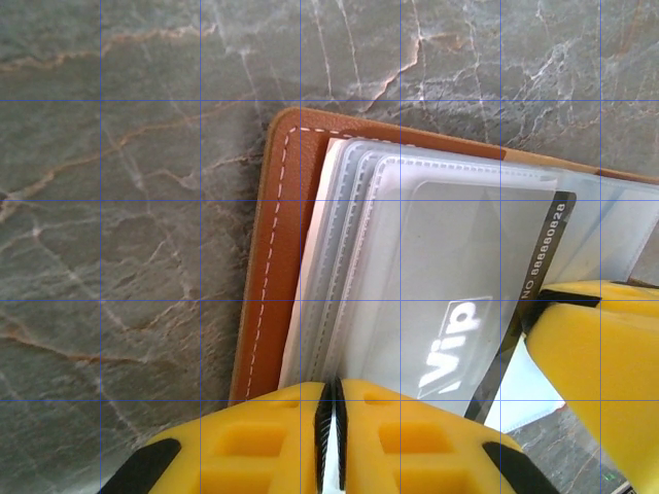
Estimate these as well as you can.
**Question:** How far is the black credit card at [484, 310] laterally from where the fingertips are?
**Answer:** Right by 4.1 centimetres.

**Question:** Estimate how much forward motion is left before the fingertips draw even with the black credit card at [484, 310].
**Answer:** Roughly 2.1 centimetres.

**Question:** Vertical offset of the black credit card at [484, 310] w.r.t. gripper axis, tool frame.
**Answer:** Up by 1.0 centimetres.

